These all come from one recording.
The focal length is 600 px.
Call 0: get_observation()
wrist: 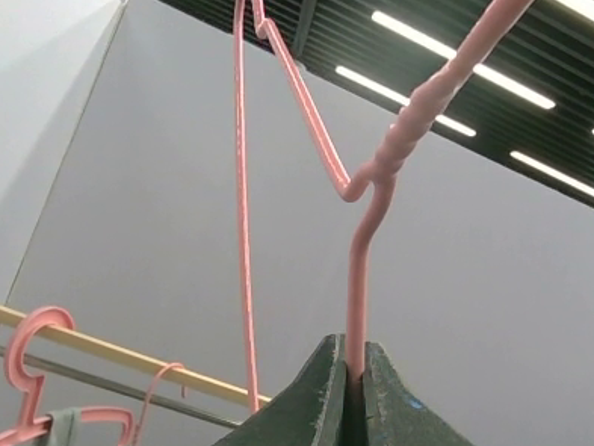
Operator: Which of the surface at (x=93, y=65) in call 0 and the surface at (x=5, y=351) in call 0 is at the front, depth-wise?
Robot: the surface at (x=5, y=351) in call 0
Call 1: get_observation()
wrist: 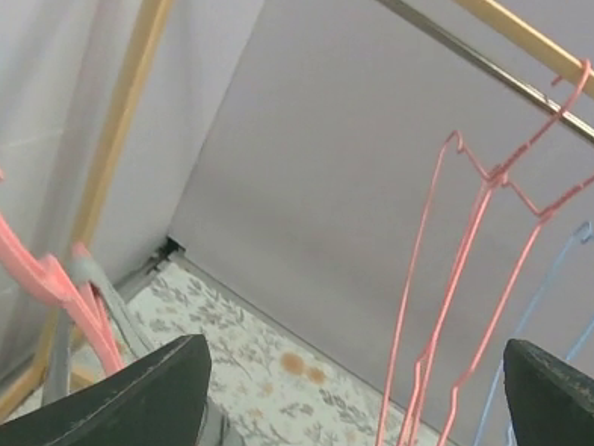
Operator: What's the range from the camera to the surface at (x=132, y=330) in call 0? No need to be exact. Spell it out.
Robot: eighty-three centimetres
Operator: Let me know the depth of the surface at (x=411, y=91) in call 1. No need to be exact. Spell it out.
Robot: seventy-one centimetres
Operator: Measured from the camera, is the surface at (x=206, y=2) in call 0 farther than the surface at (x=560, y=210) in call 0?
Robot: yes
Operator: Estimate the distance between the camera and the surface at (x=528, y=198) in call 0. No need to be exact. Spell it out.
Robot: eighty-seven centimetres
